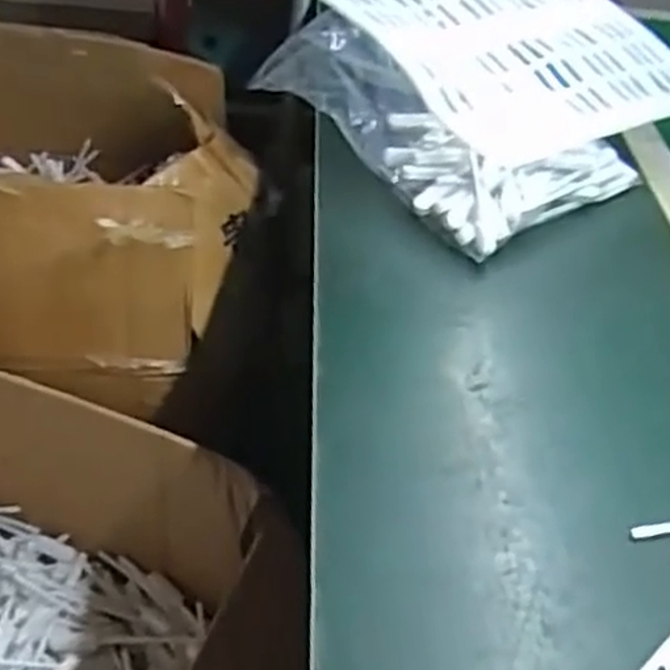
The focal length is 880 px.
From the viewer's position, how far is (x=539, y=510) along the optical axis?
0.483 metres

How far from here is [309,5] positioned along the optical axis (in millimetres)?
830

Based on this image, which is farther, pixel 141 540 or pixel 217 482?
pixel 141 540

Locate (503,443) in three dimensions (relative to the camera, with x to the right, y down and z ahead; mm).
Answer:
(101, 64, 519)

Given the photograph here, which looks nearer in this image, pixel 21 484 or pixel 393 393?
pixel 393 393

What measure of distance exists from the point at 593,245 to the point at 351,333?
0.223m

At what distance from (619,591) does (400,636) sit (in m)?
0.117

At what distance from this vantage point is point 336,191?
697 mm

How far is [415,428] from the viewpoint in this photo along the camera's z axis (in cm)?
52.3

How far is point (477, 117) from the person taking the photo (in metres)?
0.693

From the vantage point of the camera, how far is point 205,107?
1.020 meters

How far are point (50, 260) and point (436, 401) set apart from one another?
393mm

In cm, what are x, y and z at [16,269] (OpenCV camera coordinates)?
(-27.3, -5.6, 77.3)

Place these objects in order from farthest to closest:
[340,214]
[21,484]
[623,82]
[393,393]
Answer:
1. [21,484]
2. [623,82]
3. [340,214]
4. [393,393]

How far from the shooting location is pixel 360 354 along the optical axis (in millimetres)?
575

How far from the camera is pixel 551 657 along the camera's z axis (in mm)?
418

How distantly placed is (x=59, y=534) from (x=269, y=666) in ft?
1.266

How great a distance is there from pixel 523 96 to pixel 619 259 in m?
0.167

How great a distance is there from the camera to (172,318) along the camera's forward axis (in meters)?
0.806

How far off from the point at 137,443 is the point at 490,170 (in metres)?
0.362

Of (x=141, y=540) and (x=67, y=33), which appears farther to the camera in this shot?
(x=67, y=33)

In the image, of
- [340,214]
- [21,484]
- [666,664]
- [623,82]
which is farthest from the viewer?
[21,484]

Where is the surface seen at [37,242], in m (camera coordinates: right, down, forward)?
(-0.249, -0.078, 0.755)
